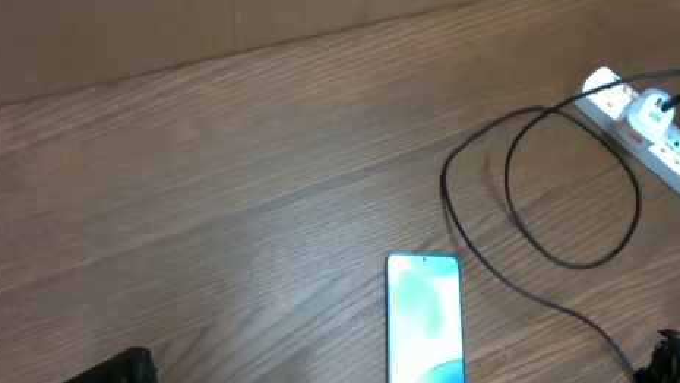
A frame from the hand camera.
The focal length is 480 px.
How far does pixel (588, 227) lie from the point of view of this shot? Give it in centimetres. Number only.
51.9

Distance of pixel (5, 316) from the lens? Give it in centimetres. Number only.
41.3

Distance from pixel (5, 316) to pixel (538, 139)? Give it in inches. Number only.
21.7

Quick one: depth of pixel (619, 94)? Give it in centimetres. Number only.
54.8

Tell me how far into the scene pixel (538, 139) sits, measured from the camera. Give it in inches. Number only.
21.4

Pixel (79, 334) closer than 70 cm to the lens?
Yes.

